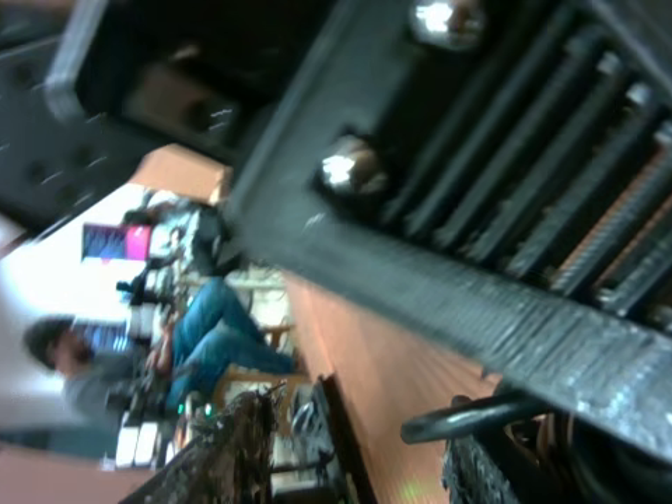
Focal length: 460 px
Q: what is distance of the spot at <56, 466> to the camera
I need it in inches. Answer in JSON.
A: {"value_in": 11.6}
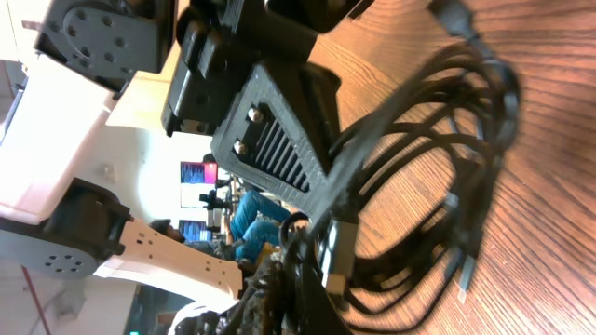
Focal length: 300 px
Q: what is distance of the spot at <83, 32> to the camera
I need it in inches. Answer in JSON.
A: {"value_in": 7.4}
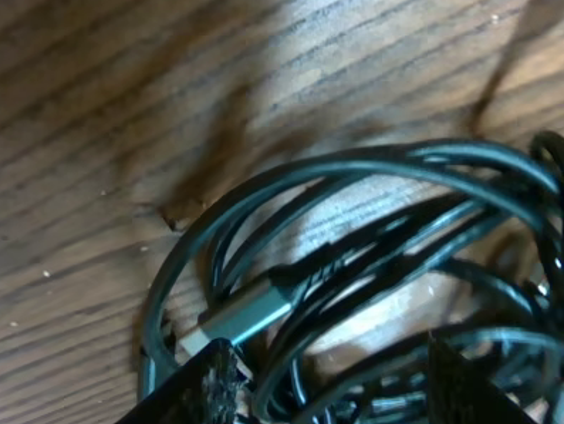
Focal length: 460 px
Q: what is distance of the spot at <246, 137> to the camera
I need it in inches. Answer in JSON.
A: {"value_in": 4.7}
